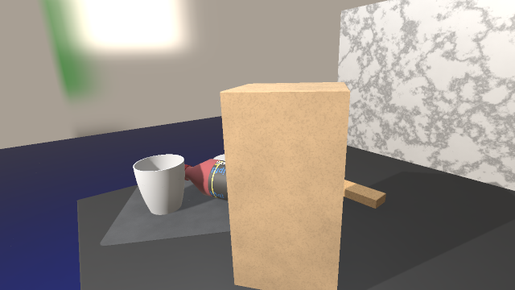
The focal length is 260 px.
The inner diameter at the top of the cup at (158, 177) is 0.078 m.
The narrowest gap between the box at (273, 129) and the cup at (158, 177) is 0.143 m.
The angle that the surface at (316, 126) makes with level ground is 90°.
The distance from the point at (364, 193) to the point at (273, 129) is 0.298 m.
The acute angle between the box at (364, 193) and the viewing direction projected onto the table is 40°.
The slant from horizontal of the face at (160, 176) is 87°.
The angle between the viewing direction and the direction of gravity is 73°.
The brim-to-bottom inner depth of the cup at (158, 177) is 0.079 m.
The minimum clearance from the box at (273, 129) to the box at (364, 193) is 0.129 m.
